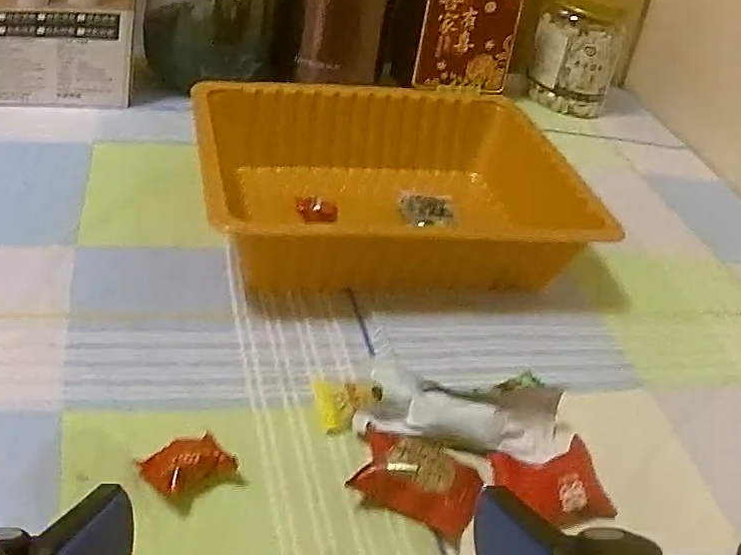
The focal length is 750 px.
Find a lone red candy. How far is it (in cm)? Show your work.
Location: (187, 466)
Edges: (150, 487), (227, 450)
Apparent size = √((227 - 150)² + (487 - 450)²) = 85 px
Real size ≈ 4.0 cm
Depth = focal length · real size / apparent size = 750 · 4.0 / 85 = 35.3 cm
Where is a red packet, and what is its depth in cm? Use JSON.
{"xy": [557, 483], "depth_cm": 34.3}
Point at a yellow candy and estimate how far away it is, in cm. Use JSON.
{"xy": [337, 405], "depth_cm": 38.9}
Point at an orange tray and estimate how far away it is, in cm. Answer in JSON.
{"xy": [566, 208], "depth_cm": 50.8}
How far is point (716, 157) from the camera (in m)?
0.721
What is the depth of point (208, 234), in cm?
50.5
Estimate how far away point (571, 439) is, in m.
0.373
